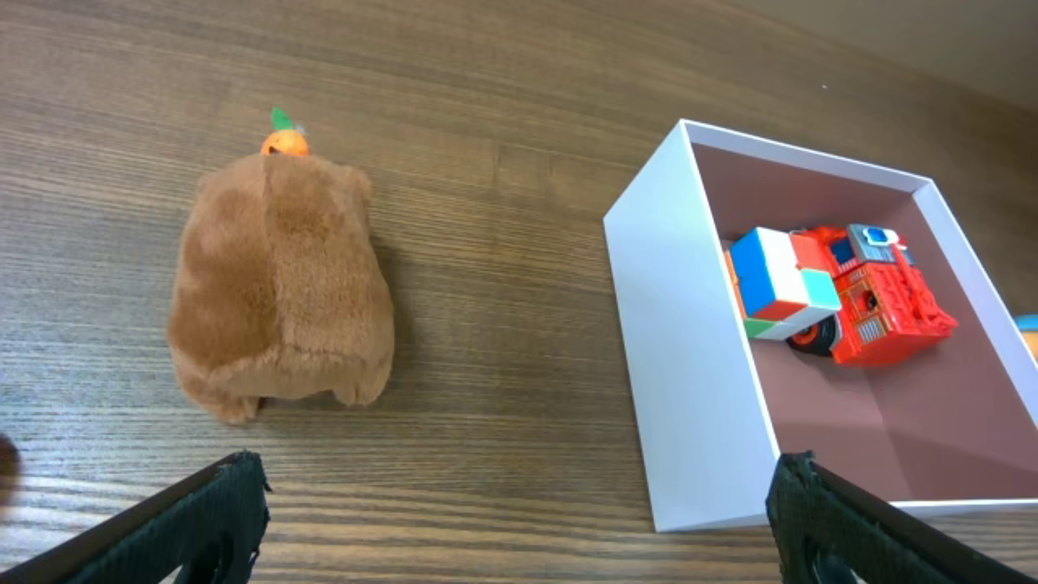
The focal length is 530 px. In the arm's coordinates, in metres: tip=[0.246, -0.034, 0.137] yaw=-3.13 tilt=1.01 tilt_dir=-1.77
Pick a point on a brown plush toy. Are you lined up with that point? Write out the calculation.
Brown plush toy: pixel (283, 305)
Spot straight below the gripper: (404, 541)
Gap right in the image ≈ -0.057 m
Gap up in the image ≈ 0.064 m
Image right, in the arm's axes = (cos(yaw), sin(yaw)) = (cos(-3.13), sin(-3.13)) = (-1.000, -0.012)
Image up, in the arm's axes = (-sin(yaw), cos(yaw)) = (0.012, -1.000)
Move = gap right × image right + gap up × image up = -0.057 × (-1.000, -0.012) + 0.064 × (0.012, -1.000) = (0.058, -0.063) m
Target = tip + move = (0.246, -0.034) + (0.058, -0.063) = (0.304, -0.097) m
Distance to move = √(0.058² + (-0.063)²) = 0.086 m
Lined up (within 0.02 m)? 0.086 ≥ 0.02, so no
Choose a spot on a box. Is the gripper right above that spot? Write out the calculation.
Box: pixel (917, 427)
Spot straight below the gripper: (404, 541)
Gap right in the image ≈ 0.291 m
Gap up in the image ≈ 0.068 m
Image right, in the arm's axes = (cos(yaw), sin(yaw)) = (cos(-3.13), sin(-3.13)) = (-1.000, -0.012)
Image up, in the arm's axes = (-sin(yaw), cos(yaw)) = (0.012, -1.000)
Move = gap right × image right + gap up × image up = 0.291 × (-1.000, -0.012) + 0.068 × (0.012, -1.000) = (-0.290, -0.071) m
Target = tip + move = (0.246, -0.034) + (-0.290, -0.071) = (-0.044, -0.105) m
Distance to move = √((-0.290)² + (-0.071)²) = 0.299 m
Lined up (within 0.02 m)? 0.299 ≥ 0.02, so no
